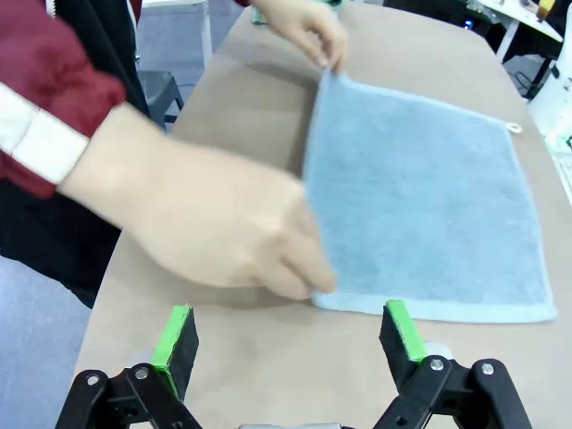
Prompt: Compute the depth of the surface at x=121, y=166 in camera coordinates.
Response: 180 millimeters or so.

Prompt: Compute the depth of the surface at x=546, y=128 in camera coordinates.
Response: 651 millimeters or so.

Prompt: Compute the depth of the surface at x=503, y=400 in camera coordinates.
Response: 70 millimeters or so.

Prompt: Compute the depth of the surface at x=130, y=291 in camera coordinates.
Response: 288 millimeters or so.

Prompt: Compute the depth of the surface at x=350, y=319 in camera coordinates.
Response: 287 millimeters or so.

